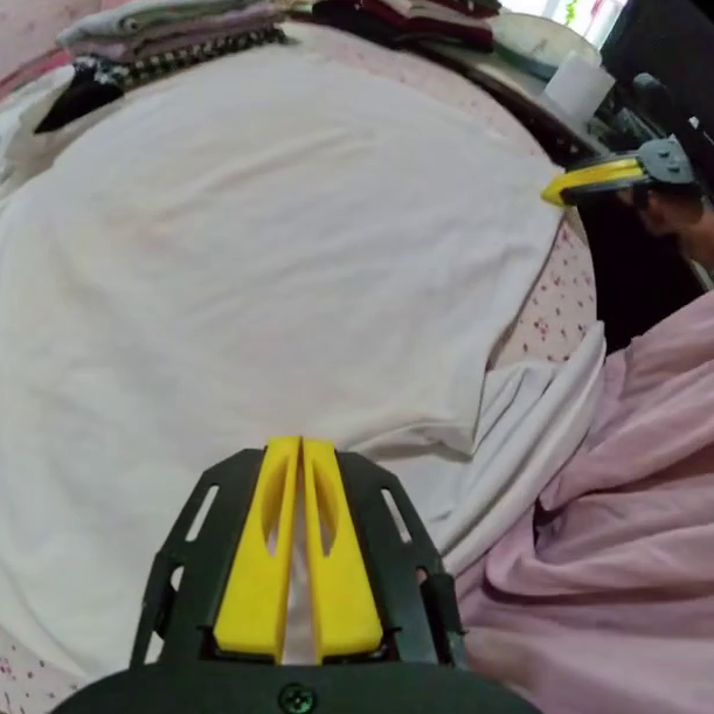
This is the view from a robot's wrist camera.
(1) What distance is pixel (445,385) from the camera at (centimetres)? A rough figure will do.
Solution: Looks like 22 cm.
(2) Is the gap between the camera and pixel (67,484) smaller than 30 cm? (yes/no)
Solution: Yes
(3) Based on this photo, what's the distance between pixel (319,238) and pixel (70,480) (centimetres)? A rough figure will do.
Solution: I get 24 cm.
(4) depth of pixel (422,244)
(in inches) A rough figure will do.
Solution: The depth is 10 in.
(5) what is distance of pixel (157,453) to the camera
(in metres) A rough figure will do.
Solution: Roughly 0.16 m from the viewpoint.
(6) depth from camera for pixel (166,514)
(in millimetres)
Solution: The camera is 146 mm from pixel (166,514).
